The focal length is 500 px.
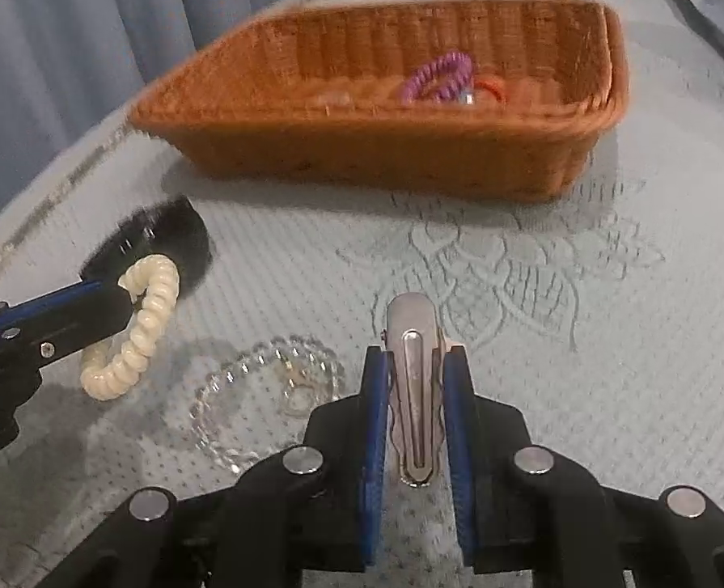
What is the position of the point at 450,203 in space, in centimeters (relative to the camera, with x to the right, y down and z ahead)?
(4.5, -4.7, 25.1)

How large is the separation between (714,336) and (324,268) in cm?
17.6

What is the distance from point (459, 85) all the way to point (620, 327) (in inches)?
6.23

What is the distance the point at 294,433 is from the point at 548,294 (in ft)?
0.38

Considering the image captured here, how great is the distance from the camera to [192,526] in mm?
72

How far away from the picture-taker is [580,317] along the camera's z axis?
0.608 ft

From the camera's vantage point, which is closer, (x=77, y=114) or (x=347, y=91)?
(x=347, y=91)

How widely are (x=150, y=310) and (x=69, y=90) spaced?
2.219 ft

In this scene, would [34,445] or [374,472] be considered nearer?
[374,472]

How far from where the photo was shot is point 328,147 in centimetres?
24.4

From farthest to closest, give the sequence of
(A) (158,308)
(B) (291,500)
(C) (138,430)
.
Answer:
(C) (138,430), (A) (158,308), (B) (291,500)

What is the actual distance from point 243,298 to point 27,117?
0.53 meters

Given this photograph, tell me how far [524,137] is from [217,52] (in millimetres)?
269

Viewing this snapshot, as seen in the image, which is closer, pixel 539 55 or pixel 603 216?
pixel 603 216

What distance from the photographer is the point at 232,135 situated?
0.25m

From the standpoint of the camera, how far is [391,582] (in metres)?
0.13

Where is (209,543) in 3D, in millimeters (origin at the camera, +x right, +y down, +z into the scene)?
(-25, 40, 70)

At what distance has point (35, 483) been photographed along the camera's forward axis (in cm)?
18.0

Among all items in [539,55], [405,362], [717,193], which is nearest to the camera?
[405,362]

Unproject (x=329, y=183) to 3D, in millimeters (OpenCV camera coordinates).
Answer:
(-19, -63, 280)

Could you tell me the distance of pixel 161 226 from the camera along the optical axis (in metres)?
0.23

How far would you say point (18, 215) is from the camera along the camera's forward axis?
1.315 feet

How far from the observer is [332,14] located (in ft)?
1.17
